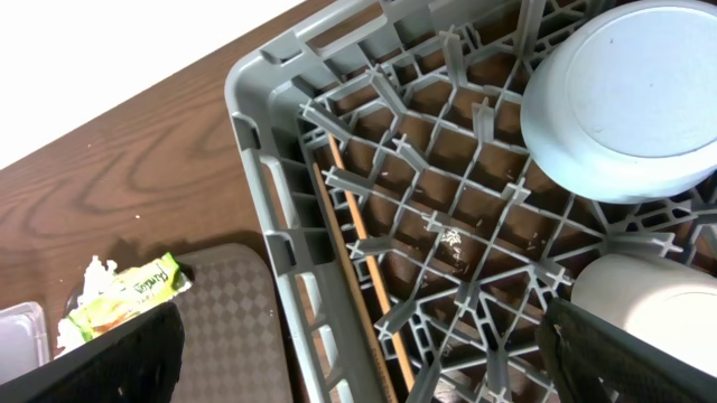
(1) How far ahead of your fingertips is the thin wooden chopstick at (404,363), counting only the way the gripper faces? Measure in mm. Answer in JSON.
Solution: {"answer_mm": 137}
(2) Before grasping the thin wooden chopstick at (404,363), does the gripper need to go left? Answer in JSON.
Solution: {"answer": false}
